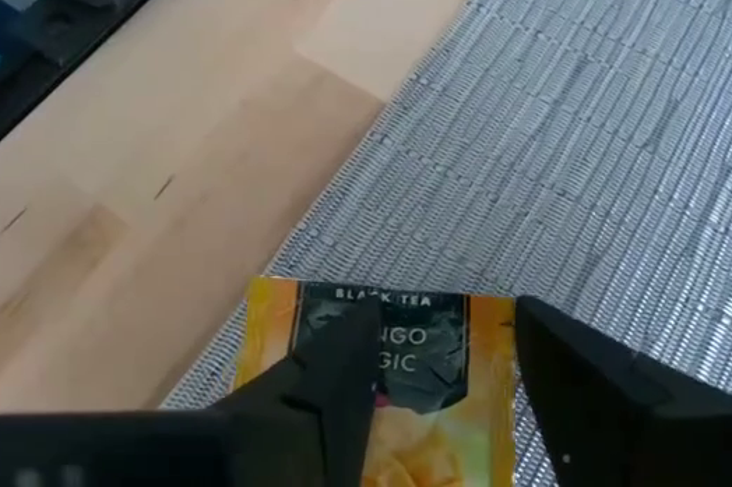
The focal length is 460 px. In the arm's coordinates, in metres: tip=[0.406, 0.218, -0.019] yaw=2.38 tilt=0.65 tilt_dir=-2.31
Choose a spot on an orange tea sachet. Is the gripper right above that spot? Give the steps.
Orange tea sachet: pixel (411, 339)
Spot straight below the gripper: (455, 317)
Offset right in the image ≈ -0.011 m
Offset up in the image ≈ -0.006 m
Image right, in the arm's axes = (cos(yaw), sin(yaw)) = (cos(2.38), sin(2.38)) = (-0.724, 0.690)
Image up, in the arm's axes = (-sin(yaw), cos(yaw)) = (-0.690, -0.724)
Move = offset right × image right + offset up × image up = -0.011 × (-0.724, 0.690) + (-0.006) × (-0.690, -0.724) = (0.012, -0.003) m
Target = tip + move = (0.406, 0.218) + (0.012, -0.003) = (0.418, 0.215) m
Length of the move = √(0.012² + (-0.003)²) = 0.012 m
Lined up (within 0.02 m)? 0.012 < 0.02, so yes
